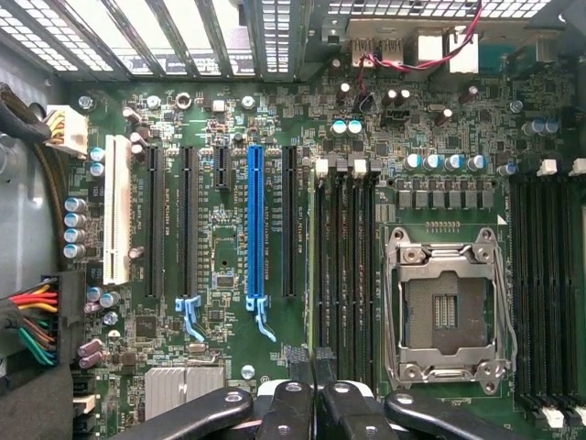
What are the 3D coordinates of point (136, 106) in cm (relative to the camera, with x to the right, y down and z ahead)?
(-9.7, -7.3, 22.3)

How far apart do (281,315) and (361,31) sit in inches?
6.79

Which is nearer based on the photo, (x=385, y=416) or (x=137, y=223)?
(x=385, y=416)

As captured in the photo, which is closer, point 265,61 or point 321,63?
point 265,61

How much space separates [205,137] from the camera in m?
0.22

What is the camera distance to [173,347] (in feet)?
0.71

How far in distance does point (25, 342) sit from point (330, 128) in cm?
20.3

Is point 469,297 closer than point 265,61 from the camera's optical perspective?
No

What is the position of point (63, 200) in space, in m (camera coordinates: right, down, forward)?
(-0.139, -0.015, 0.217)

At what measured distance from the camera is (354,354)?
0.714ft

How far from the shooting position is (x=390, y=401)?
90 mm

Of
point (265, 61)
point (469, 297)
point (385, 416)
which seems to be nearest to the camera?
point (385, 416)

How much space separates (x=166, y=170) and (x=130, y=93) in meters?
0.05

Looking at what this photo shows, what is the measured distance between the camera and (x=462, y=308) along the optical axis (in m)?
0.22

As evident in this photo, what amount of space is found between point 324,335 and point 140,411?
120mm

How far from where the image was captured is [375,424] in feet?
0.26

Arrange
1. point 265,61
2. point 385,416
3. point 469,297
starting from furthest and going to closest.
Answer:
1. point 469,297
2. point 265,61
3. point 385,416

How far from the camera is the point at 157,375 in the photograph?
0.21 metres

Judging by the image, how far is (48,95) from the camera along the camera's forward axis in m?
0.21

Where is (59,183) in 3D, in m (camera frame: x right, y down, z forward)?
(-0.139, -0.024, 0.213)

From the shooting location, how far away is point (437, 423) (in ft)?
0.27

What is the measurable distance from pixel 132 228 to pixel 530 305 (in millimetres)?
252

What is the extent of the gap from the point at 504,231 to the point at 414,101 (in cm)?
10.1
